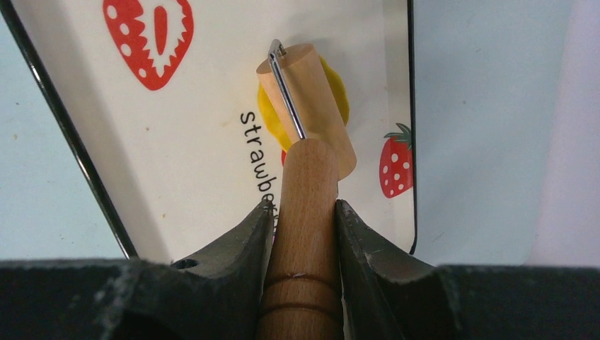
[INFO] viewer distance to point (311, 122): 19.4 centimeters
[INFO] 3D distance between point (83, 66) and point (566, 219): 74.5 centimeters
[INFO] the wooden roller at (318, 106) depth from viewpoint: 19.0 centimeters
